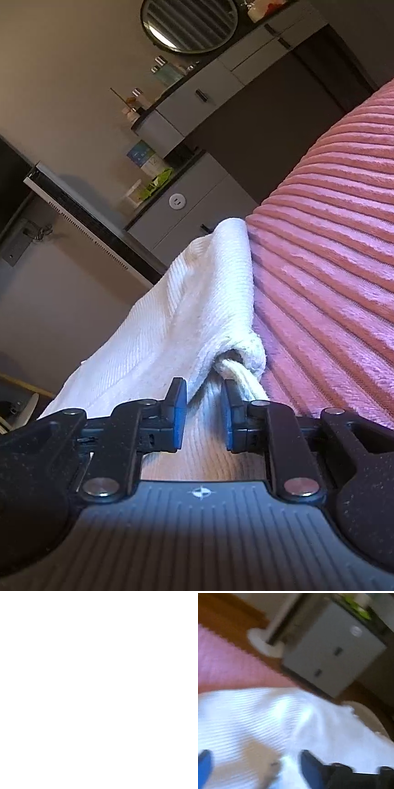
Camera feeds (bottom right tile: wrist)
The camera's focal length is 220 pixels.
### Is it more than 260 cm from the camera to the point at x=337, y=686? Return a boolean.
false

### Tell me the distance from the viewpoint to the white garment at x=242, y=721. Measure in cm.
24 cm

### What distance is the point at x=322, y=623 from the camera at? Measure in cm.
113 cm

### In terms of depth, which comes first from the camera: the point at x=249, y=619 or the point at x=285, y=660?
the point at x=285, y=660

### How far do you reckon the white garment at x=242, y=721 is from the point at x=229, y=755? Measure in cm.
5 cm

